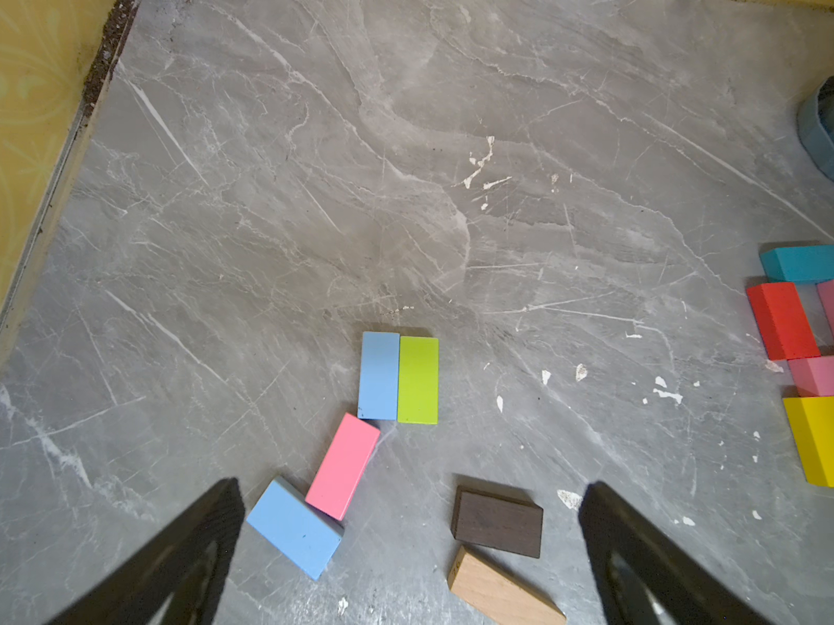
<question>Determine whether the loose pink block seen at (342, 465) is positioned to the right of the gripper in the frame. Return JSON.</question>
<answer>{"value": false}</answer>
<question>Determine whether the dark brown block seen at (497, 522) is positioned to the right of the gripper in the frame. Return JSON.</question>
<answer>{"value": true}</answer>
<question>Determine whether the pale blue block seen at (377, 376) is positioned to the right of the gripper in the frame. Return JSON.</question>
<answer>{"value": false}</answer>
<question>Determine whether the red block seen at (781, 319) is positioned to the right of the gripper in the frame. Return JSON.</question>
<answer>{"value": true}</answer>
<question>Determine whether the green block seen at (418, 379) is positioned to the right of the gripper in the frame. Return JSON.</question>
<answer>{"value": true}</answer>
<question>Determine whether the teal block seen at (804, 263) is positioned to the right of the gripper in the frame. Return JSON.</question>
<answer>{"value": true}</answer>
